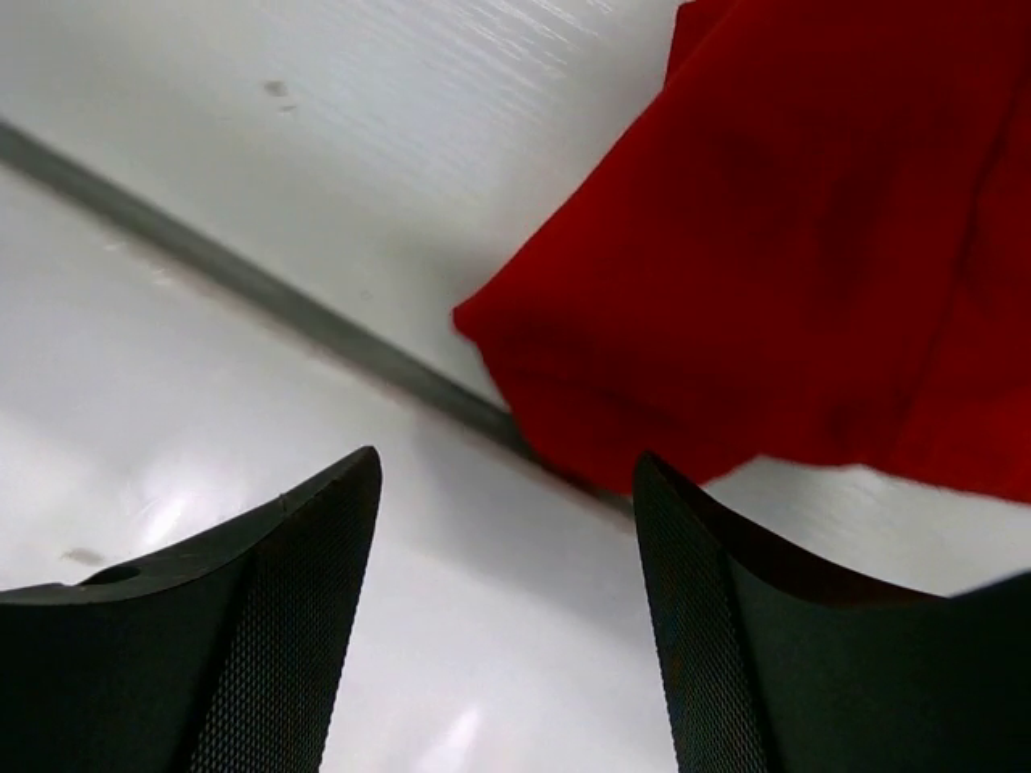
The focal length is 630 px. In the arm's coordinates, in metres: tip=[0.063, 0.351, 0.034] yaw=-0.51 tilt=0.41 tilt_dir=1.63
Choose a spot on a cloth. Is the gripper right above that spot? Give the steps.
Cloth: pixel (785, 274)
Spot straight below the gripper: (526, 413)
Gap right in the picture: about 0.057 m
Gap up in the picture: about 0.044 m
Picture right, in the arm's axes = (cos(yaw), sin(yaw)) = (cos(-0.51), sin(-0.51)) = (0.873, -0.488)
Picture up, in the arm's axes = (-sin(yaw), cos(yaw)) = (0.488, 0.873)
Move = gap right * picture right + gap up * picture up = 0.057 * (0.873, -0.488) + 0.044 * (0.488, 0.873) = (0.071, 0.011) m
Goal = tip + move = (0.063, 0.351) + (0.071, 0.011) = (0.134, 0.362) m
Length of the move = sqrt(0.071^2 + 0.011^2) = 0.072 m
Lined up (within 0.02 m)? 0.072 >= 0.02, so no
